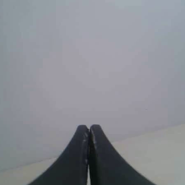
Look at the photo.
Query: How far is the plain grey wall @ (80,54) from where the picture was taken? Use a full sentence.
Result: From where the picture was taken, the plain grey wall @ (80,54) is about 65.1 cm away.
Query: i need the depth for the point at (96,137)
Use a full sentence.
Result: The distance between the lens and the point at (96,137) is 10.4 cm.
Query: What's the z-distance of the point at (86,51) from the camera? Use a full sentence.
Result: The camera is separated from the point at (86,51) by 64.8 cm.
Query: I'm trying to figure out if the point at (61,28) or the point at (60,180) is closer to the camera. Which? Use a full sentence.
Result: Of the point at (60,180) and the point at (61,28), the one nearer the lens is the point at (60,180).
